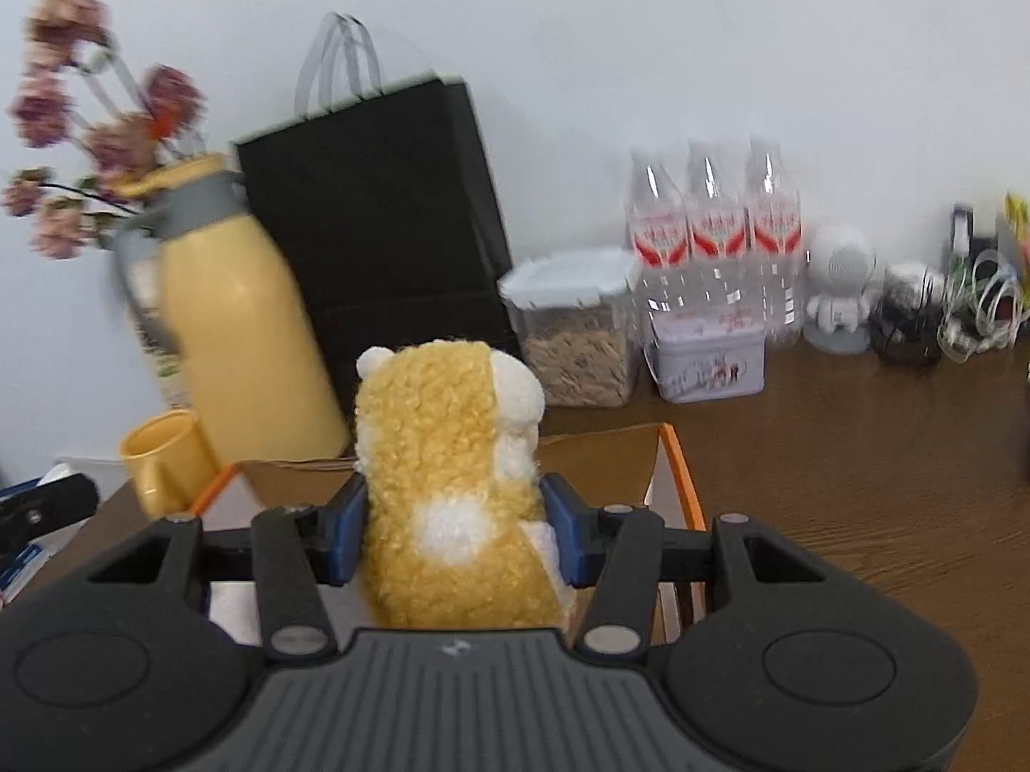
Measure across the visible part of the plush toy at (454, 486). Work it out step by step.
Actual span ~ 3.9 cm
Endpoints: (368, 492), (536, 481)
Span in pixels = sqrt((536 - 368)**2 + (492 - 481)**2) = 168 px
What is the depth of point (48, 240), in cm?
44.8
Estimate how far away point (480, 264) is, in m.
0.480
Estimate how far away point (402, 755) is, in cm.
3.9
